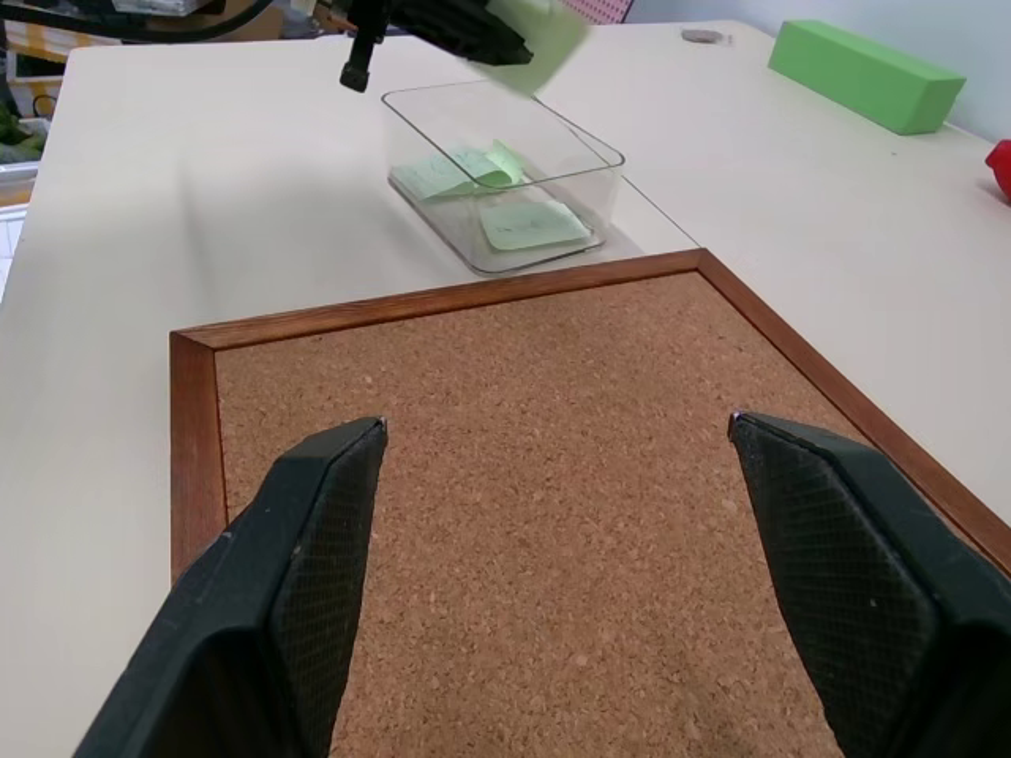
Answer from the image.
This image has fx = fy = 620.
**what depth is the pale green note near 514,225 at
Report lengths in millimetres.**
377 millimetres

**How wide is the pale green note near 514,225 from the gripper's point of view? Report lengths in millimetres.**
26 millimetres

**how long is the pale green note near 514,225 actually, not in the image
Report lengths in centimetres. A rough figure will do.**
6 centimetres

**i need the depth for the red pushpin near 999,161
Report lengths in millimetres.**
471 millimetres

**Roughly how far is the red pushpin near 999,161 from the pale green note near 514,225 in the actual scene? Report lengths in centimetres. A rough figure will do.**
39 centimetres

